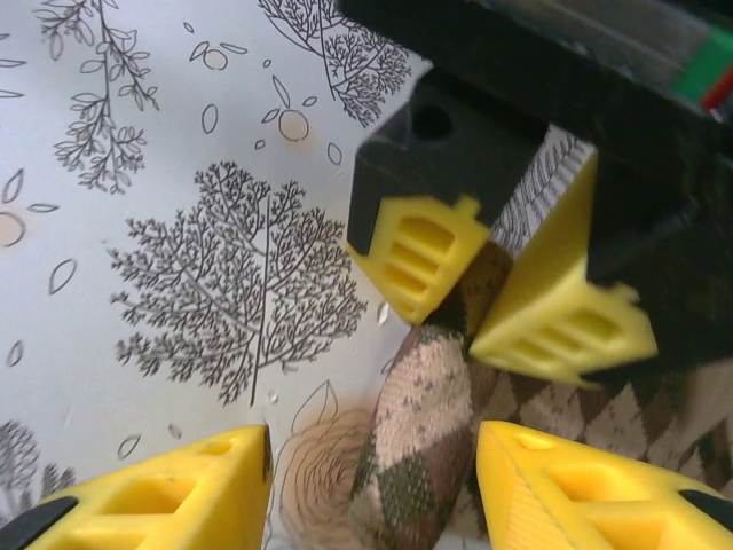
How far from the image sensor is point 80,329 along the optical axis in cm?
9.7

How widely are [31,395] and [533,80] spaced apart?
0.109 meters

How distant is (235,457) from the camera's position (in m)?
0.075

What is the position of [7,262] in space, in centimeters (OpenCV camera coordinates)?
(-7.6, -0.2, 9.3)

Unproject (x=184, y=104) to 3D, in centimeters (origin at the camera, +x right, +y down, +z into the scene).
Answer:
(-4.7, -4.3, 11.3)

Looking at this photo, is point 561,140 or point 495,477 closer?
point 495,477

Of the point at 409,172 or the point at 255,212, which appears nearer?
the point at 409,172

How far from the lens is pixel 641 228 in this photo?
2.50 inches

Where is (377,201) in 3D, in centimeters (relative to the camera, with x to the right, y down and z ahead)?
(0.1, -1.3, 8.1)

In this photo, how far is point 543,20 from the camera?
48 mm

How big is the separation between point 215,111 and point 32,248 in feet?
0.175

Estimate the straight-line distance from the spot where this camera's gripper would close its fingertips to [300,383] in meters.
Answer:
0.032

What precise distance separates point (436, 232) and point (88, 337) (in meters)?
0.079

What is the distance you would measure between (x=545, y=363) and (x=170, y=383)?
87 millimetres

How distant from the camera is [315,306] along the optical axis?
0.123 meters

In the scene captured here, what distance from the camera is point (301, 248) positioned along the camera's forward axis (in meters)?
0.123

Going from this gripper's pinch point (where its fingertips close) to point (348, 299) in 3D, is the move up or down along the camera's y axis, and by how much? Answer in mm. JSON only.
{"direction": "up", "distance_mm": 29}

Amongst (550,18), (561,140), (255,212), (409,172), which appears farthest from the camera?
(561,140)

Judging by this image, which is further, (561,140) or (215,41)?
(561,140)

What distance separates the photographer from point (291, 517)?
4.45 inches

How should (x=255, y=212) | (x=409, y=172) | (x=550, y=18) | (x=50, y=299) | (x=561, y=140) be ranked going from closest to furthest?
(x=550, y=18), (x=409, y=172), (x=50, y=299), (x=255, y=212), (x=561, y=140)

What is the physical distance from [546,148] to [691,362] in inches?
4.72

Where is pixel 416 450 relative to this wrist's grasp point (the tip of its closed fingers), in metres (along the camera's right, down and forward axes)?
(0.010, 0.005, 0.010)

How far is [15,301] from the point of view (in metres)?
0.093

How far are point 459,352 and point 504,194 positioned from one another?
0.057 meters

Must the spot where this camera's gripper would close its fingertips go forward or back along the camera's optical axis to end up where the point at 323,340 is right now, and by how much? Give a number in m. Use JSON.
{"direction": "forward", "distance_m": 0.029}

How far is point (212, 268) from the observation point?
111 mm
